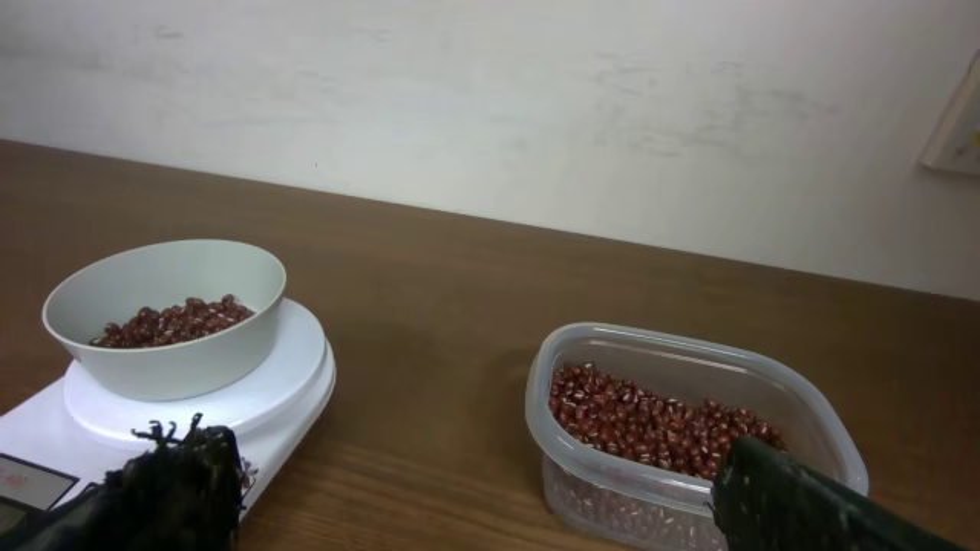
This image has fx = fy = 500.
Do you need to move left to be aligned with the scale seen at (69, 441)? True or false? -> true
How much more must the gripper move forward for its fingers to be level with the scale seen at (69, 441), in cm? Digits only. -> 12.7
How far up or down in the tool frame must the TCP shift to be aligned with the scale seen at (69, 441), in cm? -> 11.8 down
